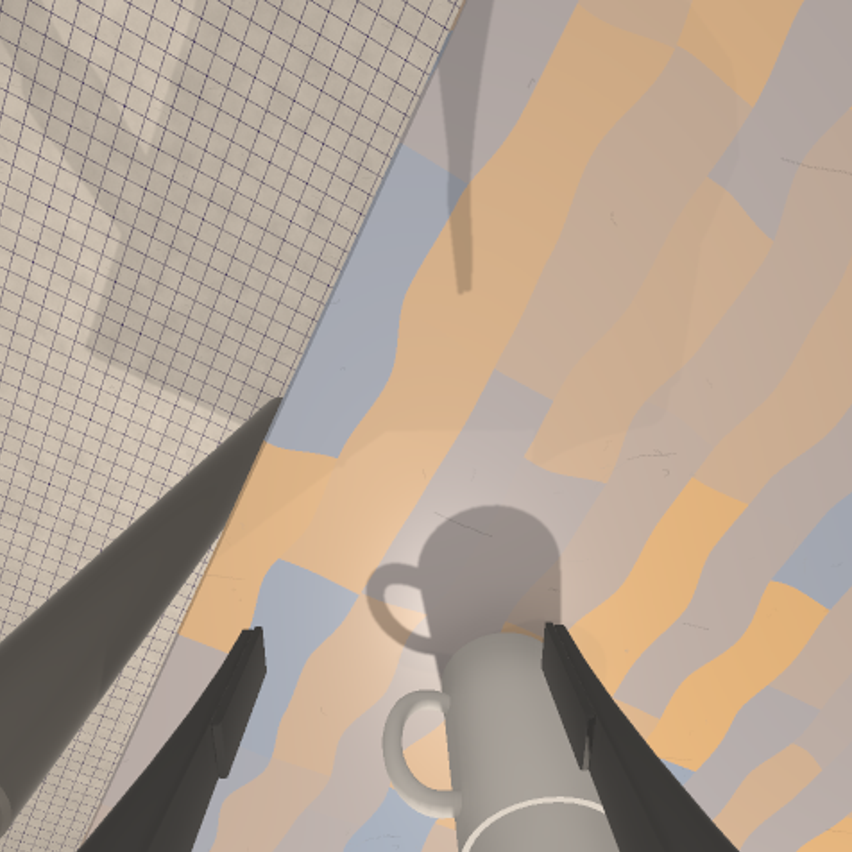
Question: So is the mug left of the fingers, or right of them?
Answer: Right

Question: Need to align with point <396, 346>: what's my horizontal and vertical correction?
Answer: 0.3 cm left, then 8.3 cm up

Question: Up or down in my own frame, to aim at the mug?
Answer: Down

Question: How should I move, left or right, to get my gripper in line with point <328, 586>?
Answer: Left

